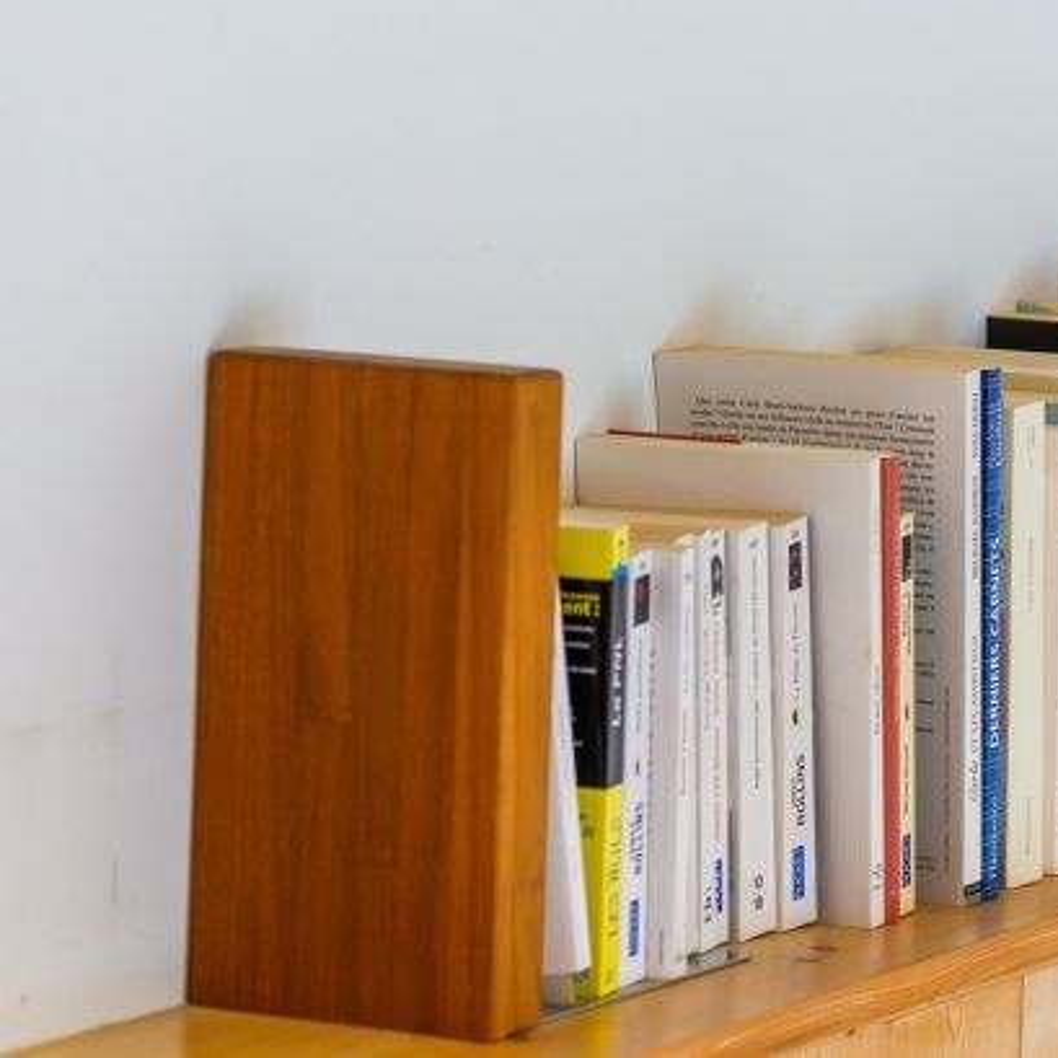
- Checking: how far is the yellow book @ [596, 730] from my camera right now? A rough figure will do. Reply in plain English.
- The yellow book @ [596, 730] sits about 1.7m away.
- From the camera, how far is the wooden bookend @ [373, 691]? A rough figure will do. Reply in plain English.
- Estimated at 1.6m.
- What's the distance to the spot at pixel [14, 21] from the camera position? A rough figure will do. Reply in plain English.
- Looks like 1.6m.
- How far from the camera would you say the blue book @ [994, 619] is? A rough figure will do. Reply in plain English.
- Looks like 1.8m.
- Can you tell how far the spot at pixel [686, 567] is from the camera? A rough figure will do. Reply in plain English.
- About 1.7m.
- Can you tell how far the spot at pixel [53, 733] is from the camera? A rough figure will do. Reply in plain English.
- It's about 1.6m away.
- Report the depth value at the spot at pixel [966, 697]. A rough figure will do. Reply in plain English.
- 1.8m or so.
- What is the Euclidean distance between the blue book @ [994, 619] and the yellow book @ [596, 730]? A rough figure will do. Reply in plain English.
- Roughly 0.2m in a straight line.
